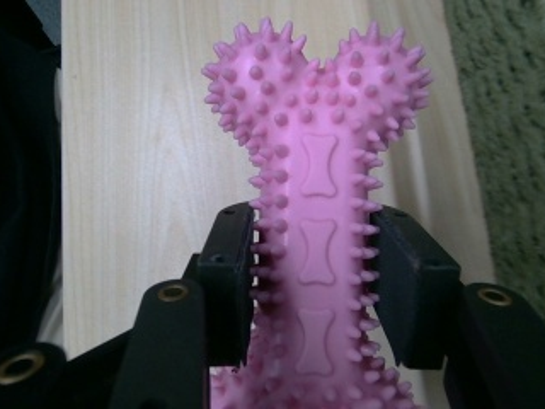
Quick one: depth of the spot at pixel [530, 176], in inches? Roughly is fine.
6
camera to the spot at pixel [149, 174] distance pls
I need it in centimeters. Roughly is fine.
22
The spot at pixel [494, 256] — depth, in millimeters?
183
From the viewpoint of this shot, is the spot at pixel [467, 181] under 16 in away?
Yes.
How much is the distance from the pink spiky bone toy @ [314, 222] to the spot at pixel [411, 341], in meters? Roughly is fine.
0.03
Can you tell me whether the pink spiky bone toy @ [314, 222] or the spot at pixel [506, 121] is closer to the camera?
pink spiky bone toy @ [314, 222]
